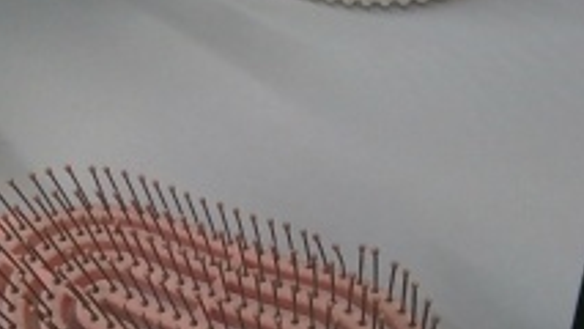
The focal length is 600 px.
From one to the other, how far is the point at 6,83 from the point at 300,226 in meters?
0.141

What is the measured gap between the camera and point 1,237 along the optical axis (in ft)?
0.503

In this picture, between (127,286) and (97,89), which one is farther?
(97,89)

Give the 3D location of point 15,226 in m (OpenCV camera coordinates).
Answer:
(-0.077, 0.017, 0.157)

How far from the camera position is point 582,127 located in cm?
19.9

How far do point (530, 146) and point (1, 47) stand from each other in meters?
0.211

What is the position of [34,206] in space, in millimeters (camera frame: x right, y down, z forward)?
(-85, 14, 188)

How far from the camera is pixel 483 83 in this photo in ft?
0.705

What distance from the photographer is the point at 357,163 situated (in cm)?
19.3

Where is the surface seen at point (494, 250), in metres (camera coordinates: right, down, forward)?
(0.054, 0.024, 0.169)

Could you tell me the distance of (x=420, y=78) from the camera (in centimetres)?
21.9

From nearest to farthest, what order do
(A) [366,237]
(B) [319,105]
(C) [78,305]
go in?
1. (C) [78,305]
2. (A) [366,237]
3. (B) [319,105]

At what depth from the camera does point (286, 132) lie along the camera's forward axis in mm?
204

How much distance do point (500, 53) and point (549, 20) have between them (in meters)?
0.027

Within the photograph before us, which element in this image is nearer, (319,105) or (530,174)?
(530,174)

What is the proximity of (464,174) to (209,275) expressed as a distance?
8.4 cm

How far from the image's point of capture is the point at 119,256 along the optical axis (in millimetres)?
157

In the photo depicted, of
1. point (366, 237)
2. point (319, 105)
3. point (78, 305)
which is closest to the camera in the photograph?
point (78, 305)

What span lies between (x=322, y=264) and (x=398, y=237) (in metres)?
0.024

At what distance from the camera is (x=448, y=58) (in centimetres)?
22.5

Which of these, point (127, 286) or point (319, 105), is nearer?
point (127, 286)

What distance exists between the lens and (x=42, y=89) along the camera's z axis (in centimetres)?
22.9
